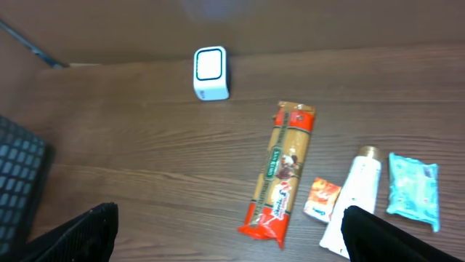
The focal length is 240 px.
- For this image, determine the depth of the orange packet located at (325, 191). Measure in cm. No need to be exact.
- about 46 centimetres
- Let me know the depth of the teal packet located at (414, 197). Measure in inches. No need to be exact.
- about 17 inches
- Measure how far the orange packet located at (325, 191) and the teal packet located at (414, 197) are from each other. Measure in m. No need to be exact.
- about 0.15 metres
